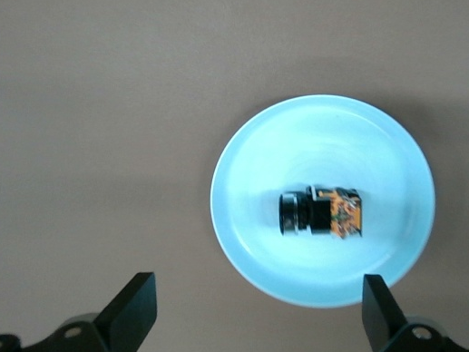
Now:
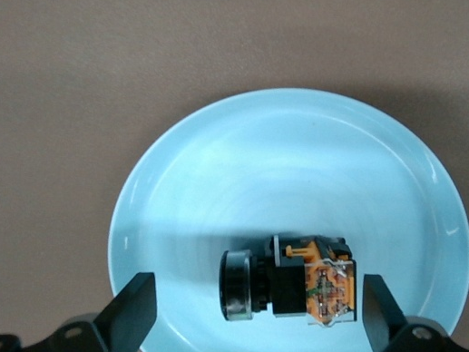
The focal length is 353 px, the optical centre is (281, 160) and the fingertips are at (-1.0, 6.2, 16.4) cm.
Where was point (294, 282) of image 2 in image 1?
[324, 210]
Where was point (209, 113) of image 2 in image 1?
[274, 110]
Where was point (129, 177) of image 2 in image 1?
[225, 149]
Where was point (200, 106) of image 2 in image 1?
[268, 105]
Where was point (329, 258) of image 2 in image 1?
[345, 196]
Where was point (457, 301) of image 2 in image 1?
[425, 226]
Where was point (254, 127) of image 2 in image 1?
[300, 118]
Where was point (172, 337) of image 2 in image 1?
[247, 255]
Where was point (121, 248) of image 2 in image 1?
[217, 194]
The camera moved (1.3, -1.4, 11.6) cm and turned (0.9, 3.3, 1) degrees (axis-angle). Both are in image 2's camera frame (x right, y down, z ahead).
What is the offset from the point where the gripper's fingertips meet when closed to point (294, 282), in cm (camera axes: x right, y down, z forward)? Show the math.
Match in image 1: (324, 210)
Lens distortion: small
Corrected for the turn = (324, 210) rotated by (-0.9, -3.3, -1) degrees = (304, 215)
Parallax in y = 215 - 282 = -67 px
Pixels from centre = 215 - 160 = 55 px
Depth = (focal length · move down - pixels from centre · move ahead) / parallax = (353 · (-1.4) - 55 · 11.6) / (-67) = (-494.2 - 638) / (-67) = -1132.2 / (-67) = 16.9 cm
Right of the camera = (x - centre x) · depth / focal length = (294 - 281) · 16.9 / 353 = 0.6 cm
Down from the camera = (y - centre y) · depth / focal length = (282 - 160) · 16.9 / 353 = 5.8 cm
Offset = (right, down, depth) - fingertips = (0.6, 5.8, 16.9) - (-1.0, 6.2, 16.4) = (1.6, -0.4, 0.5) cm
Between the fingers? maybe
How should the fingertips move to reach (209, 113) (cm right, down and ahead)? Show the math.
Match in image 1: (274, 110)
Lens distortion: small
Corrected for the turn = (274, 110) rotated by (-0.9, -3.3, -1) degrees = (253, 116)
Parallax in x = 253 - 209 = 44 px
Pixels from centre = 253 - 281 = -28 px
Depth = (focal length · move right - pixels from centre · move ahead) / parallax = (353 · 1.3 - (-28) · 11.6) / 44 = (458.9 - (-324.8)) / 44 = 783.7 / 44 = 17.8 cm
Right of the camera = (x - centre x) · depth / focal length = (209 - 281) · 17.8 / 353 = -3.6 cm
Down from the camera = (y - centre y) · depth / focal length = (113 - 160) · 17.8 / 353 = -2.4 cm
Offset = (right, down, depth) - fingertips = (-3.6, -2.4, 17.8) - (-1.0, 6.2, 16.4) = (-2.6, -8.6, 1.4) cm
Between the fingers? no
